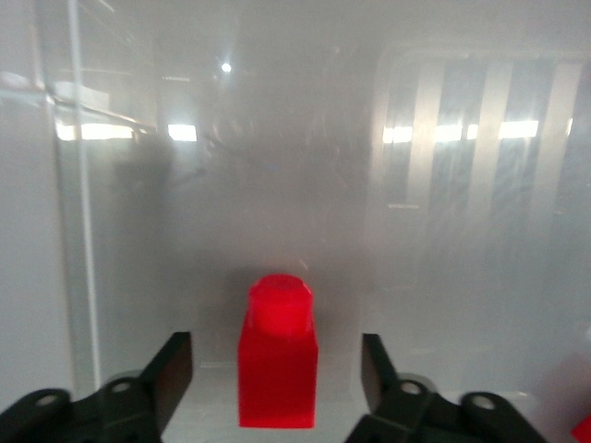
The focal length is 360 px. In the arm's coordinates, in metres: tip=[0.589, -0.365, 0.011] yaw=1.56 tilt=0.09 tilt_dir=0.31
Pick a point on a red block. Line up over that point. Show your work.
Red block: at (278, 389)
Where the gripper would land: (275, 360)
Gap right in the image ≈ 0.002 m
Gap up in the image ≈ 0.006 m (measured in the arm's xy plane; from this camera angle, the point appears below the landing spot)
Image right, in the arm's axes = (cos(yaw), sin(yaw)) = (cos(1.56), sin(1.56)) = (0.011, 1.000)
Image up, in the arm's axes = (-sin(yaw), cos(yaw)) = (-1.000, 0.011)
Move = gap right · image right + gap up · image up = 0.002 · (0.011, 1.000) + 0.006 · (-1.000, 0.011) = (-0.006, 0.002) m
Target = tip + move = (0.589, -0.365) + (-0.006, 0.002) = (0.583, -0.363) m
Length of the move = √((-0.006)² + 0.002²) = 0.006 m
Already lined up (within 0.02 m)? 0.006 < 0.02, so yes
